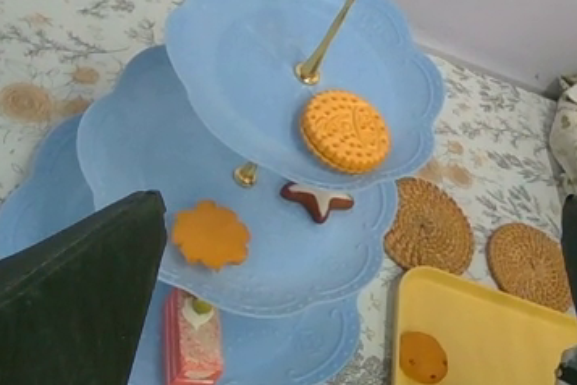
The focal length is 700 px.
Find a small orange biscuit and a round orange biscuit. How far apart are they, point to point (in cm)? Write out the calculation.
Small orange biscuit: at (424, 358), depth ≈ 53.3 cm
Round orange biscuit: at (343, 130), depth ≈ 34.9 cm
Gap across the image ≈ 18.5 cm
Depth gap = 53.3 − 34.9 = 18.4 cm
Distance = √(gap across the image² + depth gap²) = √(18.5² + 18.4²) = 26.1 cm
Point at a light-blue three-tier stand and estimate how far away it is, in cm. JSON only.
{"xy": [155, 149], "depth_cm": 41.6}
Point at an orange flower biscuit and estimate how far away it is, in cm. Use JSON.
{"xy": [210, 233], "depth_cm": 38.6}
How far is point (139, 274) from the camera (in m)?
0.14
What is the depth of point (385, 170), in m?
0.35
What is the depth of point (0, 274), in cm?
9.7
